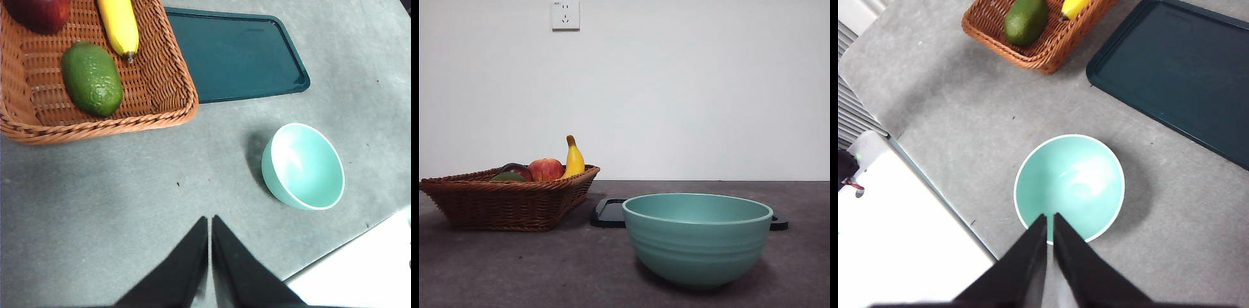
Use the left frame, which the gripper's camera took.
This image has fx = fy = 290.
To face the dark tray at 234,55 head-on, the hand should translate 3.8 cm right and 5.6 cm up.
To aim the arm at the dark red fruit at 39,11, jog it 17.6 cm left and 10.4 cm up.
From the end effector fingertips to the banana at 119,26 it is 30.6 cm.
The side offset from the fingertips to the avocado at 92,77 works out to 11.6 cm left.
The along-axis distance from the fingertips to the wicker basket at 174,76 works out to 25.0 cm.
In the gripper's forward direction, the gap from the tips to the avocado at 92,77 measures 19.0 cm.
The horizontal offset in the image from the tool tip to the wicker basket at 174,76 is 4.4 cm left.
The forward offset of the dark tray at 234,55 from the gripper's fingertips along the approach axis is 40.1 cm.
